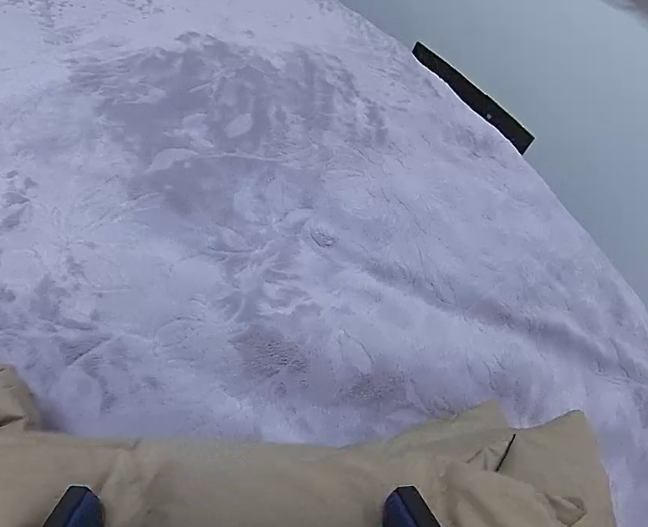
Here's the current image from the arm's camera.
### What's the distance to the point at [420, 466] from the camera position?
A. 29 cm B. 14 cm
B

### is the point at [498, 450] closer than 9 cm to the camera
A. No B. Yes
A

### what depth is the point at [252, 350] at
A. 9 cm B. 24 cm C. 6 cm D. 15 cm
B

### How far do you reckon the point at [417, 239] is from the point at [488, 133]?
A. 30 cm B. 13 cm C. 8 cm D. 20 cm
D

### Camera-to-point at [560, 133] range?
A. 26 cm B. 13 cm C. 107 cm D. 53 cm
C

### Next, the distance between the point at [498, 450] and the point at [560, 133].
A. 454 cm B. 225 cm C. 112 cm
C

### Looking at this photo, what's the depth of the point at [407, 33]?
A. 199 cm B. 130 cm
B

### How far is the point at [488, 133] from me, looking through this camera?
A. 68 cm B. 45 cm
B

